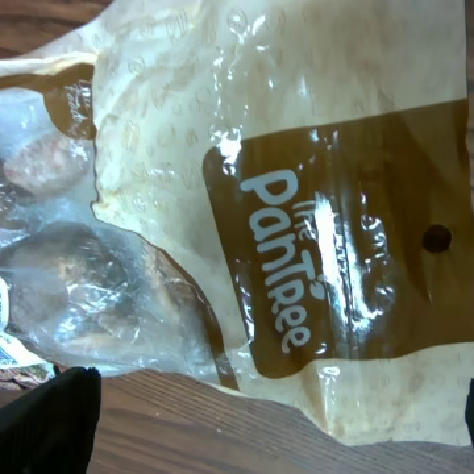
**Question:** In the wrist cam, what up/down offset separates the end effector's pointing axis from the cream snack bag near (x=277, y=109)? Use a full sentence.
**Answer:** Measured in the wrist cam image, the cream snack bag's vertical distance from the end effector's aim line is 5.7 centimetres up.

**Question:** In the approach direction, what's the distance between the fingertips and the cream snack bag? Use a full sentence.
**Answer:** Along where the gripper points, the separation between its tips and the cream snack bag is 2.8 centimetres.

